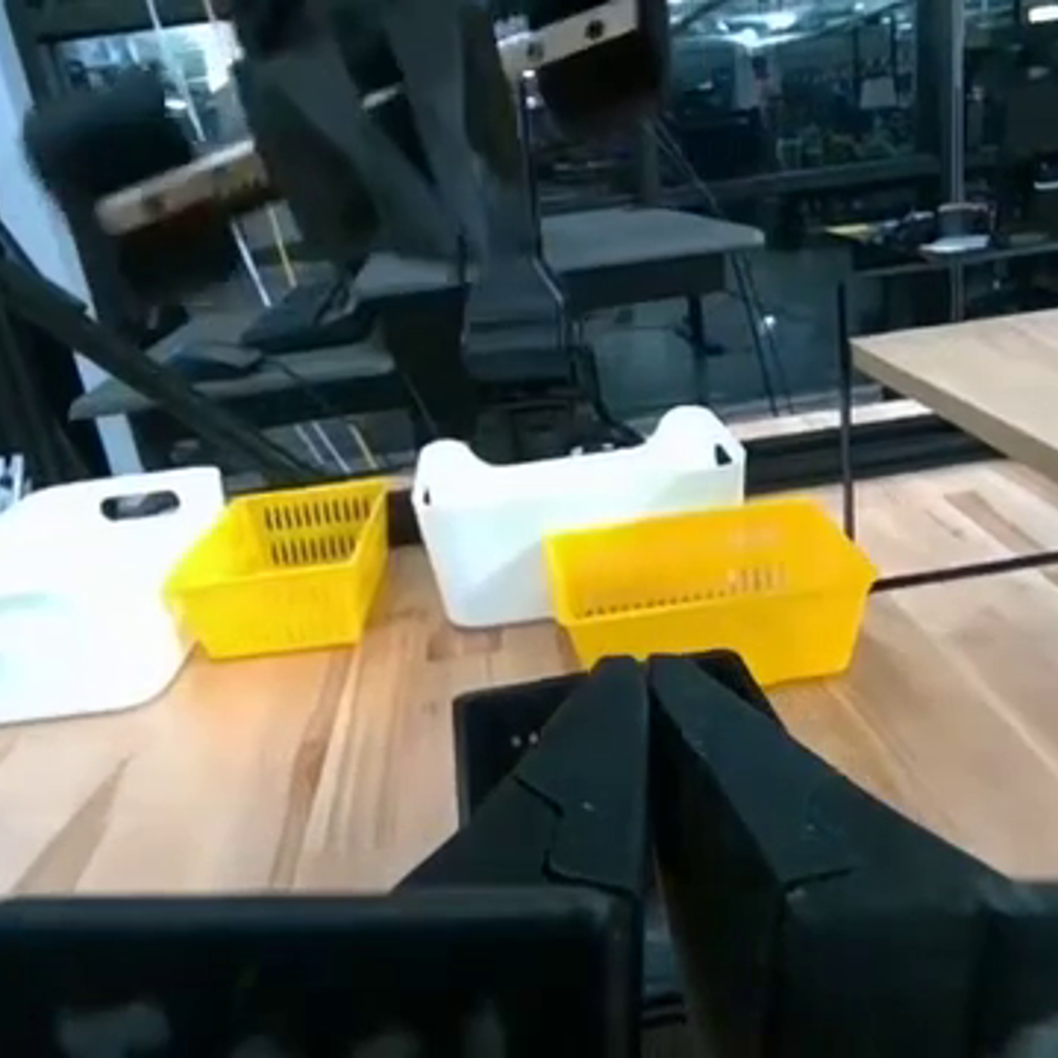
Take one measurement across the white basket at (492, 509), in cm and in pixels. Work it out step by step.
Physical span ≈ 18.6 cm
Edge pixels: (423, 540), (741, 494)
Apparent span = √((741 - 423)² + (540 - 494)²) = 321 px
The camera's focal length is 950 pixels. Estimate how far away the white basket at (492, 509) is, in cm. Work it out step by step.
Distance = focal length × physical span / apparent span = 950 × 18.6 / 321 = 55.0 cm
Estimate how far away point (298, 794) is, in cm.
44.0
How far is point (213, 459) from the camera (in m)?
0.714
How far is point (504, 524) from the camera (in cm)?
54.0
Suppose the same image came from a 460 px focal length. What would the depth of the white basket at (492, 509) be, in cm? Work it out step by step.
Distance = focal length × physical span / apparent span = 460 × 18.6 / 321 = 26.7 cm
